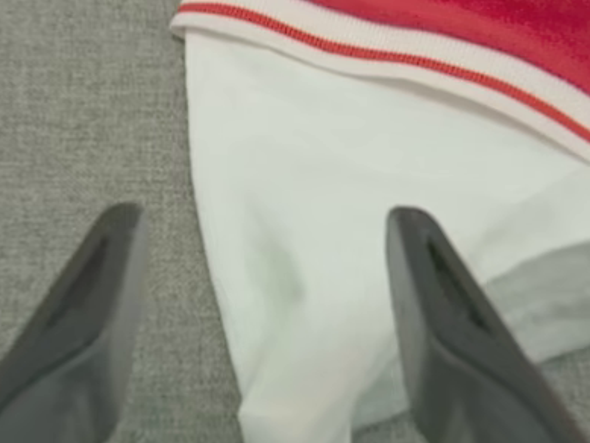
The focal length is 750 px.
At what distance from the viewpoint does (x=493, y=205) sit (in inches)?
6.29

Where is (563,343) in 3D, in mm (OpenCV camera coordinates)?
(52, 23, 147)

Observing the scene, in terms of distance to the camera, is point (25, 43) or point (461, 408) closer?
point (461, 408)

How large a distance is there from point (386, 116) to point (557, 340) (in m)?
0.060

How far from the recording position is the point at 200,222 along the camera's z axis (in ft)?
0.485

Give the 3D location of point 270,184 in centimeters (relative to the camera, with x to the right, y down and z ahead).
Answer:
(-0.5, -0.8, 15.3)

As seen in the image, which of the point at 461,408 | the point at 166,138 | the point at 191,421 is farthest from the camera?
the point at 166,138

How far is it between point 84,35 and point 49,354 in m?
0.113

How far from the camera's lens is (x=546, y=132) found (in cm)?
17.0

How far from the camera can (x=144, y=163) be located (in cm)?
15.5

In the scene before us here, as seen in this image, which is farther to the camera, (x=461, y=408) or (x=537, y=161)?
(x=537, y=161)

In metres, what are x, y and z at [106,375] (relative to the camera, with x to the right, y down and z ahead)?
(-0.021, 0.017, 0.081)

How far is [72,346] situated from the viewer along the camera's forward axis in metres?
0.078

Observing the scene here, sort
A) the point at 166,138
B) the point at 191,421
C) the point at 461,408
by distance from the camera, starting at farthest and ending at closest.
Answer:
the point at 166,138
the point at 191,421
the point at 461,408

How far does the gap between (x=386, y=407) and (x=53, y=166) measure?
82 millimetres

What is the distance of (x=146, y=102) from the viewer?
0.536ft

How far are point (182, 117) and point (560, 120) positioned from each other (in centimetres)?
8.6

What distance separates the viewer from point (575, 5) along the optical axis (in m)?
0.180

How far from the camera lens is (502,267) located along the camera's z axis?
0.135m

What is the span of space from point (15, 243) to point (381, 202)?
0.242 ft

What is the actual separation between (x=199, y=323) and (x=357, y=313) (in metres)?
0.030

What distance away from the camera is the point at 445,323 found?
0.286 feet
